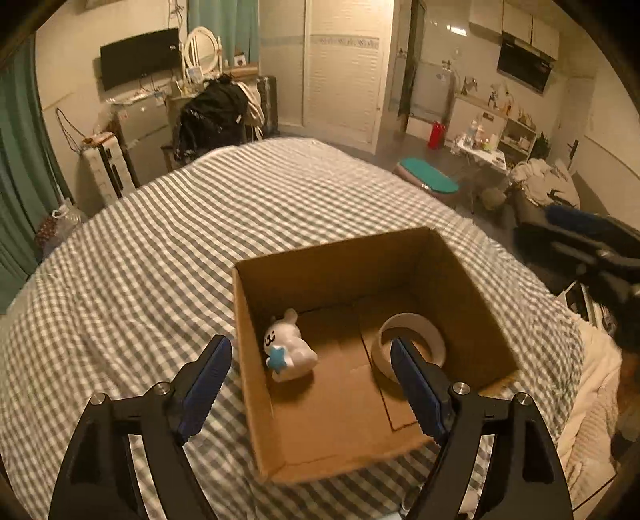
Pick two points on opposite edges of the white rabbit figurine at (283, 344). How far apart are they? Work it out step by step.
True size ~ 6.5 cm
Endpoints: (272, 321), (299, 378)
Apparent size = sqrt((299 - 272)**2 + (378 - 321)**2) = 63 px
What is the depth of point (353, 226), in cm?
42.0
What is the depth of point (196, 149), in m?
1.145
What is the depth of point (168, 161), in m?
1.364
